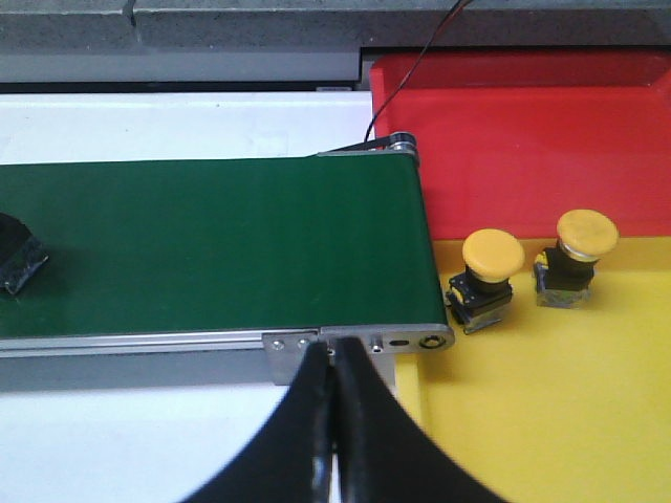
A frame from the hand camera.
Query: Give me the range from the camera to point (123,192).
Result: approx. 37.3 centimeters
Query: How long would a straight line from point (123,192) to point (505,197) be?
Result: approx. 31.6 centimeters
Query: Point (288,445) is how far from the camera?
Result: approx. 7.3 centimeters
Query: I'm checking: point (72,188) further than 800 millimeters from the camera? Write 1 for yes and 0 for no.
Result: 0
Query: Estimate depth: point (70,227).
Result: approx. 35.4 centimeters
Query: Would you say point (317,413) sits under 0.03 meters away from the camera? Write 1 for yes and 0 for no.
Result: 0
